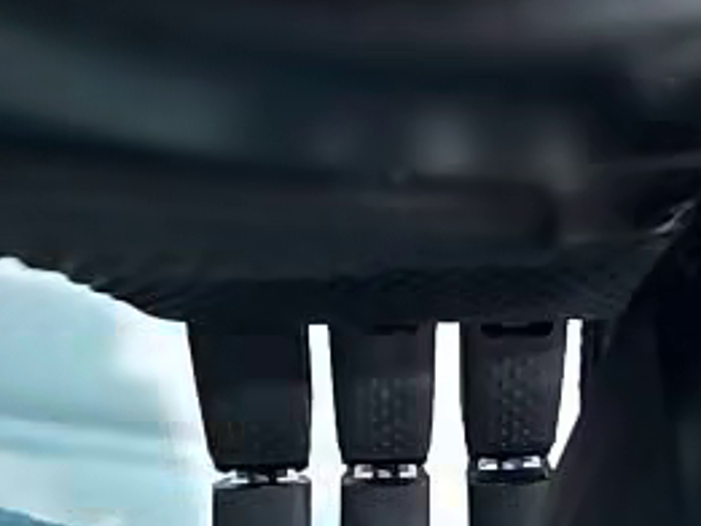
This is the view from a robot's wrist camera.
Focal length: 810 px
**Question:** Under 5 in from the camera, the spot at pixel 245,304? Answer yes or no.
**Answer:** yes

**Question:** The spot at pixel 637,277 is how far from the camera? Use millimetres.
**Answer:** 77 mm.

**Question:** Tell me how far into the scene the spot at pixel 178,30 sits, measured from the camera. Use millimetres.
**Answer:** 58 mm, roughly.

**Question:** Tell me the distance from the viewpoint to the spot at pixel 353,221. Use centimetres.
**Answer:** The camera is 6.4 cm from the spot at pixel 353,221.

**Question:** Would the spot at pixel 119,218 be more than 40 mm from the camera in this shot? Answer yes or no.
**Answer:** yes

